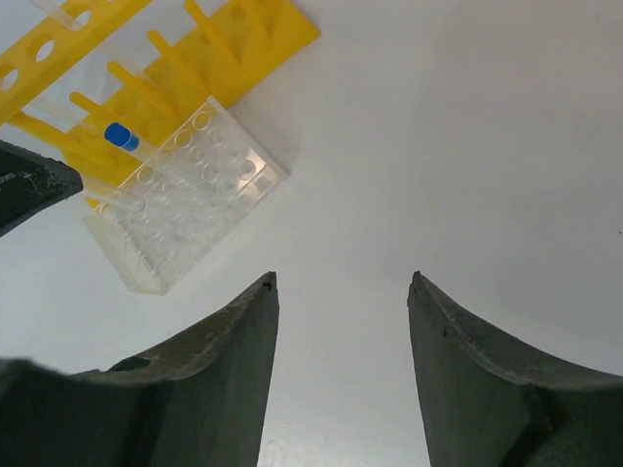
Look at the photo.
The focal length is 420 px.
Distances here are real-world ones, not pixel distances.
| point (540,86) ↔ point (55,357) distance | 41 centimeters |
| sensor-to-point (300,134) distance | 32 centimeters |
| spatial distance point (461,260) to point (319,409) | 13 centimeters |
